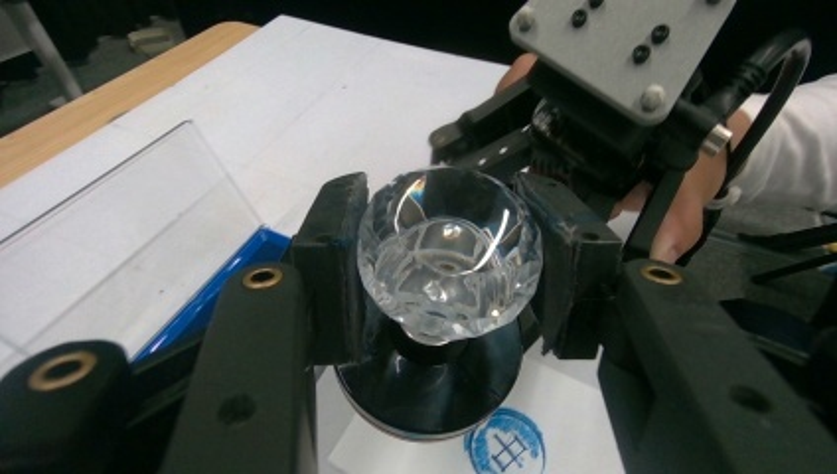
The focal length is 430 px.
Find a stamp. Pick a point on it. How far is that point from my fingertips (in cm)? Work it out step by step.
Where the fingertips would meet: pixel (438, 218), depth ≈ 10.8 cm
Stamp: pixel (504, 445), depth ≈ 22.4 cm
Forward = object depth − fingertip depth = 22.4 − 10.8 = 11.6 cm
Right of the fingertips ≈ 4.0 cm
Down from the fingertips ≈ 11.4 cm
Distance = √(forward² + right² + down²) = √(11.6² + 4.0² + 11.4²) = 16.7 cm
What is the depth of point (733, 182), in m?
0.24
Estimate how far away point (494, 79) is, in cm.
48.7
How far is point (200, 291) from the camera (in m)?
0.26
